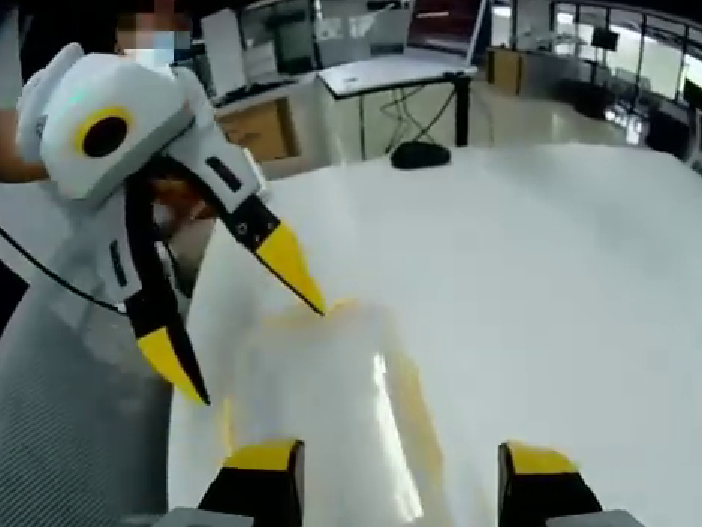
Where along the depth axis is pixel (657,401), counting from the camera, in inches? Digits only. 6.0
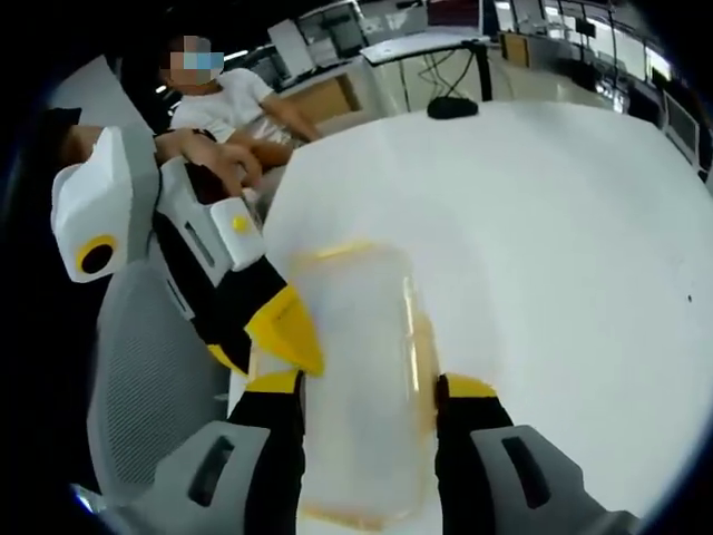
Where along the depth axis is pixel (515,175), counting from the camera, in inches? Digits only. 9.2
